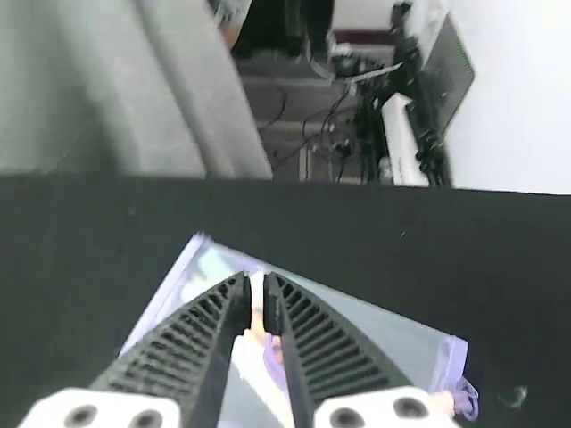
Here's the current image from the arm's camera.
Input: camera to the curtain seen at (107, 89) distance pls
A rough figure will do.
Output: 46 centimeters.
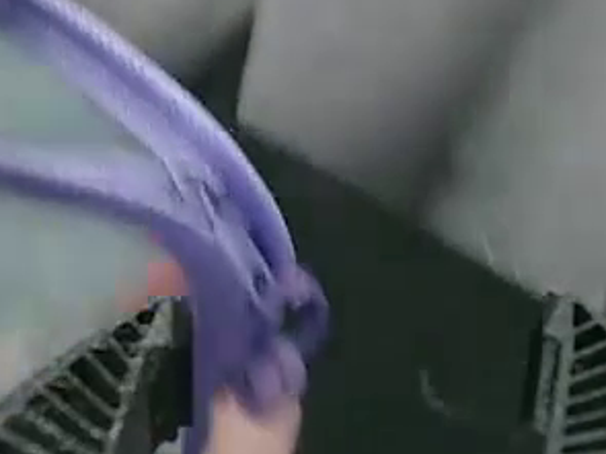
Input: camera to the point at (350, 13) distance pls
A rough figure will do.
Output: 56 centimeters.
